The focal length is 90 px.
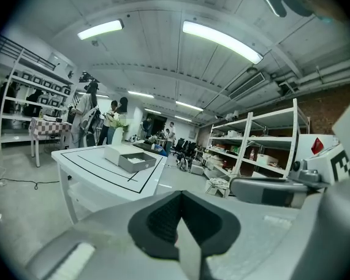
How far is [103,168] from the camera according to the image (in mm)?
367

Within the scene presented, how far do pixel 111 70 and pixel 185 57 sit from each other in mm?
2654

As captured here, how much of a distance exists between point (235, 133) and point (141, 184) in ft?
7.739

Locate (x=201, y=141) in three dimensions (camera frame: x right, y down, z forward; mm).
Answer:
(1271, 87, 4354)

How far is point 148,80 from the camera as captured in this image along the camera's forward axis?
286.9 cm

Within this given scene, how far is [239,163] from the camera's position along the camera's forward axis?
147.3cm

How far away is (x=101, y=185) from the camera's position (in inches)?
10.01

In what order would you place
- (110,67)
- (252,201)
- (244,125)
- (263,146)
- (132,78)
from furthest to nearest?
(132,78) → (110,67) → (244,125) → (263,146) → (252,201)

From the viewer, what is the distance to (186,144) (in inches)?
169.11

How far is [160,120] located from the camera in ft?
15.519

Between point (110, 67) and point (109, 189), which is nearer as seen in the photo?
point (109, 189)

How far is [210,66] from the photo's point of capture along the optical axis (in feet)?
5.524

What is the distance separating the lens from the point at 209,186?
6.108ft

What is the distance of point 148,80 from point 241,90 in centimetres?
283.9

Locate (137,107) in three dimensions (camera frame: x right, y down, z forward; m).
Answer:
(-1.957, -1.735, 4.617)

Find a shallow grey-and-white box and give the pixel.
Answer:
(130, 158)

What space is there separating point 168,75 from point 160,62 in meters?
0.402

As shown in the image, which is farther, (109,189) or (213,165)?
(213,165)
